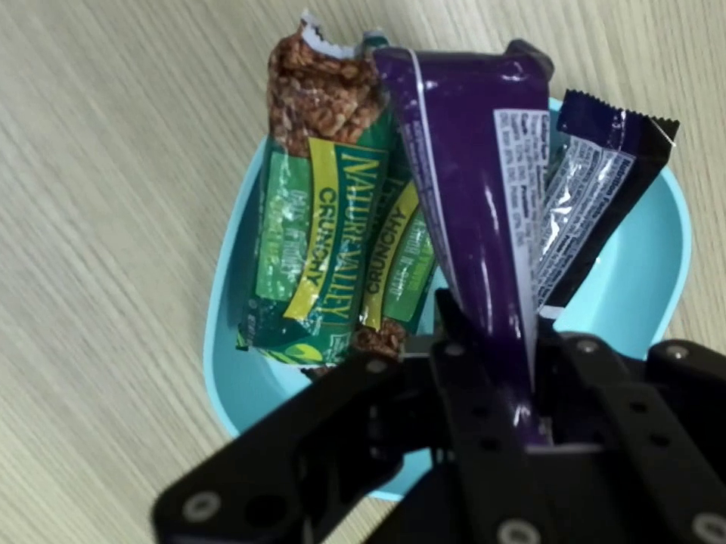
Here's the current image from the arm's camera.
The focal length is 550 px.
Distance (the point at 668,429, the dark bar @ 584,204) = 13.5 cm
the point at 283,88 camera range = 16.9 cm
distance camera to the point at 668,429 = 9.0 cm
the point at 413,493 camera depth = 8.9 cm
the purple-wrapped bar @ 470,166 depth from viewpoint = 12.0 cm
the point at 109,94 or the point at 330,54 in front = The point at 330,54
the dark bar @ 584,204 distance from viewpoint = 21.0 cm
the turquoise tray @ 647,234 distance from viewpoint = 23.9 cm
